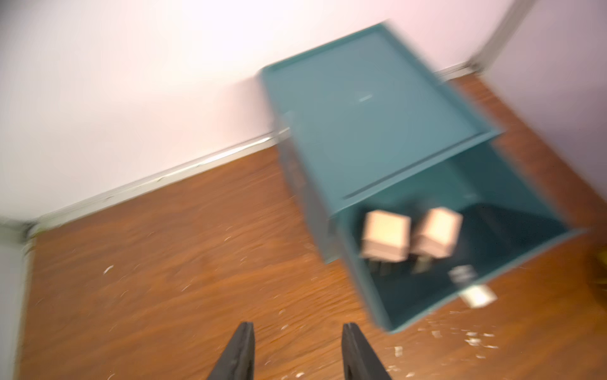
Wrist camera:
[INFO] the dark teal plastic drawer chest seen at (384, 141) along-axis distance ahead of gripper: 0.149 m
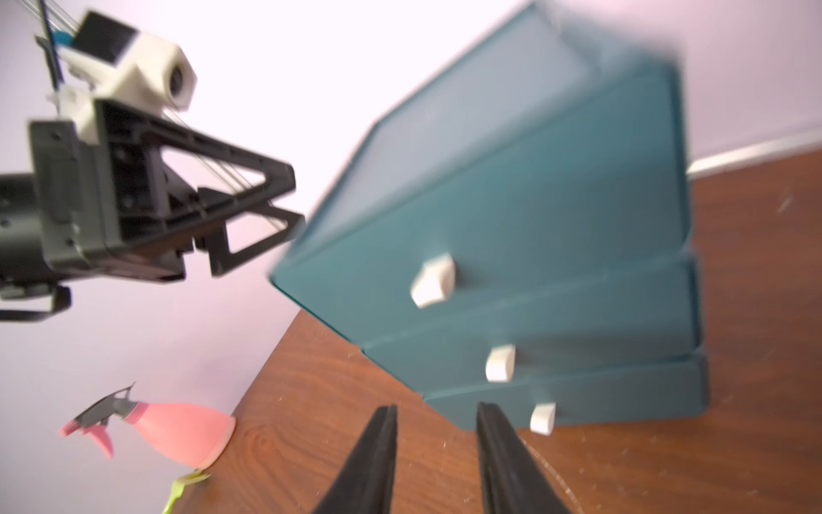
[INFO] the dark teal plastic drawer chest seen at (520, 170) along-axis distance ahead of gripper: 0.041 m
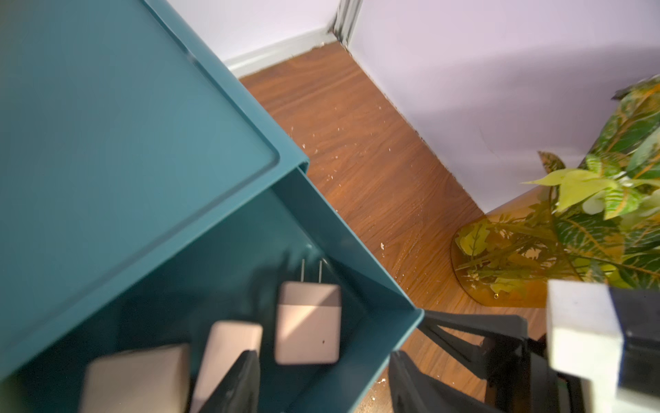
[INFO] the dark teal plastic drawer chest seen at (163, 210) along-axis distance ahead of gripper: 0.027 m
